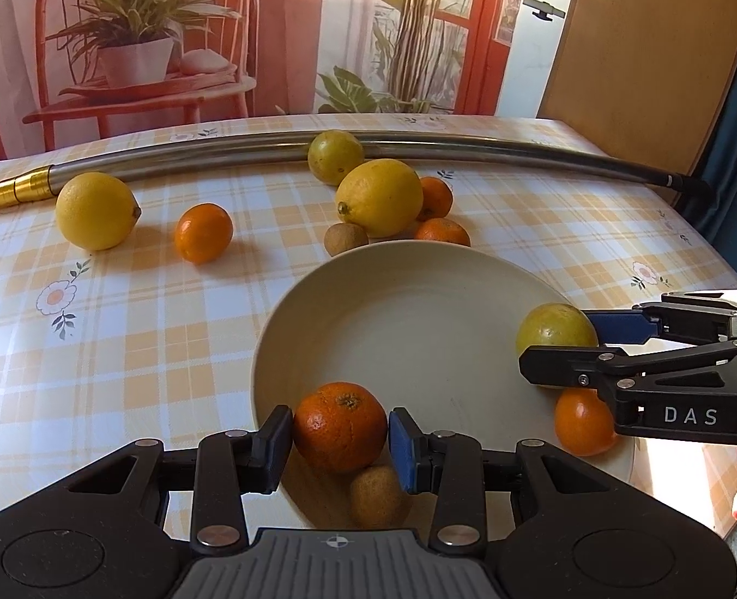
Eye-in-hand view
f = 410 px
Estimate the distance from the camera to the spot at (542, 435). 194 mm
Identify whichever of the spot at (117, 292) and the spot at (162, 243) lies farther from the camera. the spot at (162, 243)
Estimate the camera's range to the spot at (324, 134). 313 mm
